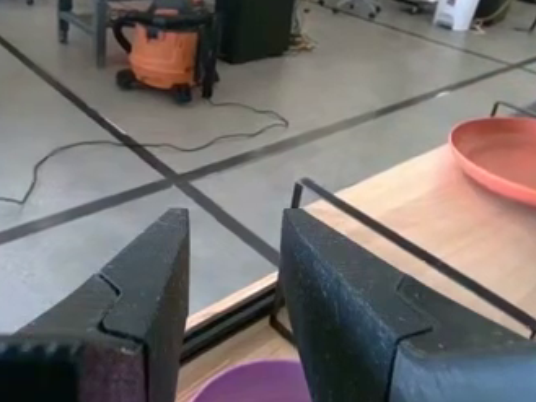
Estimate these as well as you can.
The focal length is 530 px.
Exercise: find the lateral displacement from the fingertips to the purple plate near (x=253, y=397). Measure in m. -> right by 0.040 meters
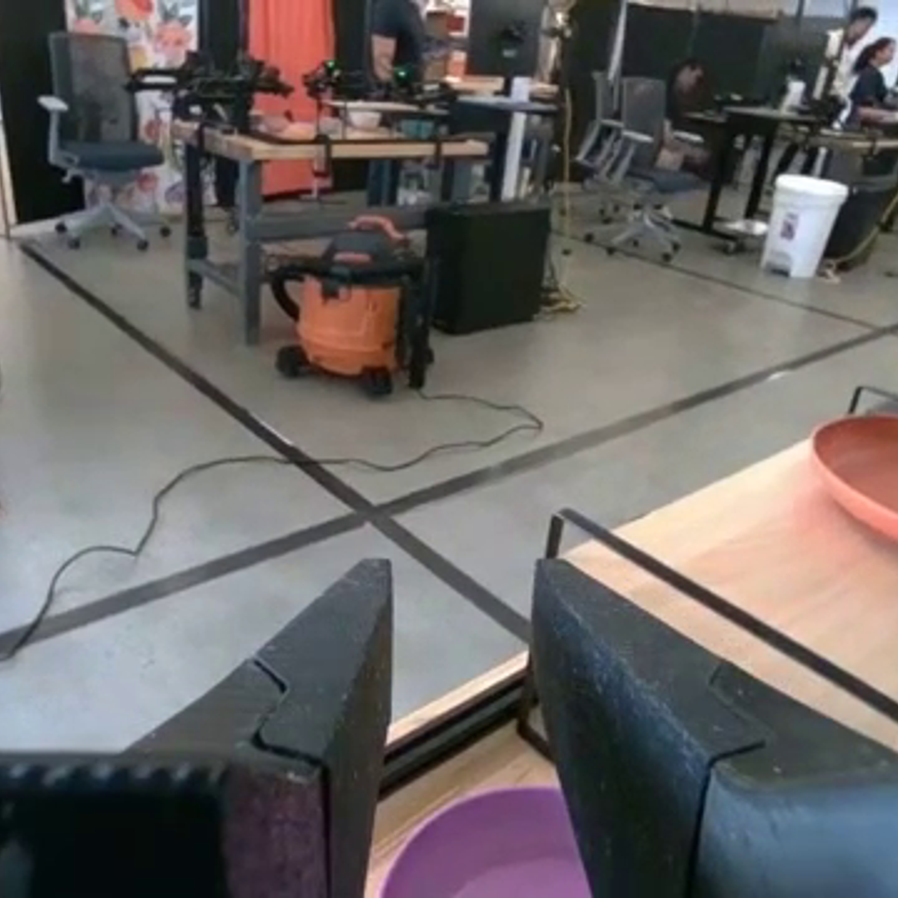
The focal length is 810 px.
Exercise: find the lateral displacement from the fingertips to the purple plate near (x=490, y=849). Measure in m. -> right by 0.040 meters
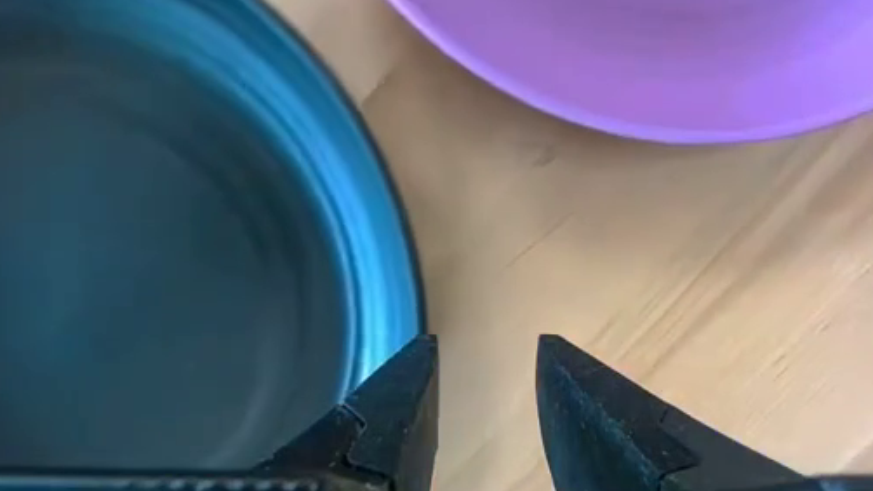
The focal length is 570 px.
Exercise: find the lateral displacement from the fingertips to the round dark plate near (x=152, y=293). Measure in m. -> left by 0.089 meters
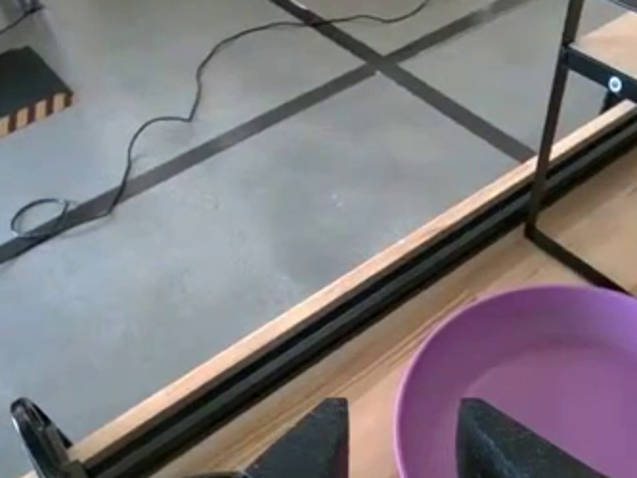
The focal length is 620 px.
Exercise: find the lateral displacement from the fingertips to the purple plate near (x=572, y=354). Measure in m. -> right by 0.121 meters
